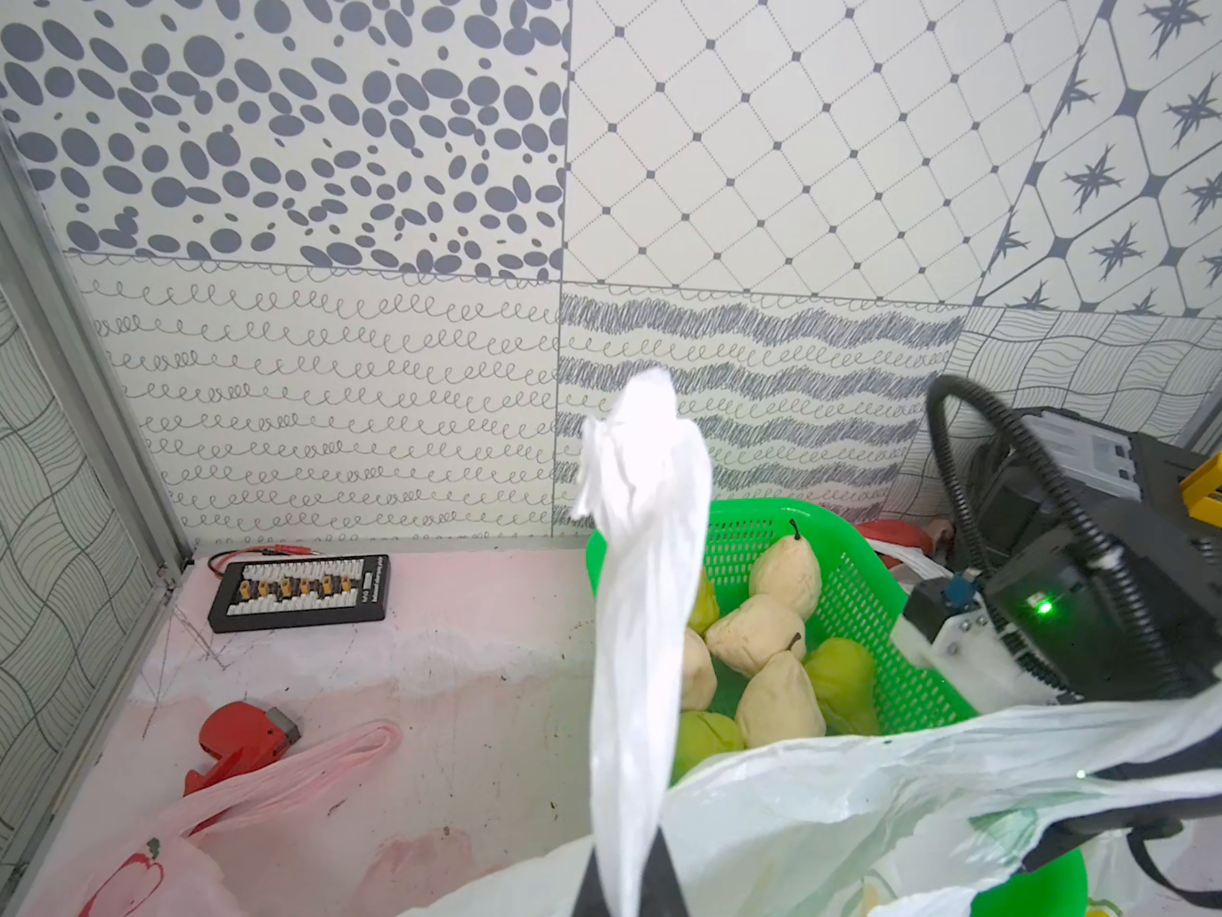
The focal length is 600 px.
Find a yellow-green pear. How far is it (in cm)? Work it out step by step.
Pixel: (776, 707)
Edges: (735, 717), (813, 689)
Size in pixels = sqrt((813 - 735)^2 + (717 - 689)^2) = 83 px
Real size ≈ 6.3 cm
Depth = focal length * real size / size in pixels = 600 * 6.3 / 83 = 45.5 cm
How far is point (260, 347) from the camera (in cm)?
51.8
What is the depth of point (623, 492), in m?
0.10
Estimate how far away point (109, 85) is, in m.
0.40
